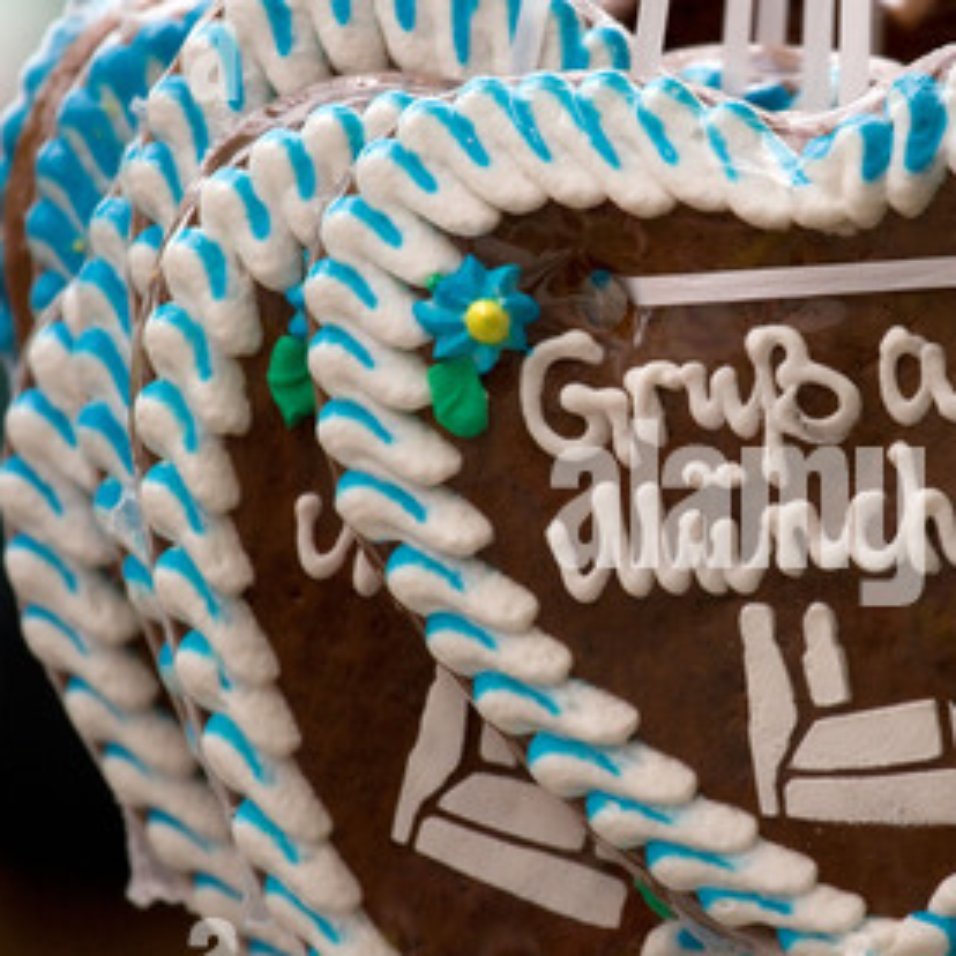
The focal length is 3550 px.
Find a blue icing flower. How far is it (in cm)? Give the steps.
Location: (476, 313)
Edge pixels: (420, 320), (538, 310)
Apparent size = √((538 − 420)² + (320 − 310)²) = 118 px
Actual size ≈ 1.9 cm
Depth = focal length × actual size ÷ apparent size = 3550 × 1.9 ÷ 118 = 57.2 cm
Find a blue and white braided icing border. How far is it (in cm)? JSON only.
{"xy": [850, 185], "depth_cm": 55.9}
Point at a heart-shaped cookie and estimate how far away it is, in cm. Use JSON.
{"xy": [888, 365], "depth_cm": 56.6}
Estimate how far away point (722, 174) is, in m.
0.57
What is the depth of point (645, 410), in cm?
57.3
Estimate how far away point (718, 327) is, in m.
0.57
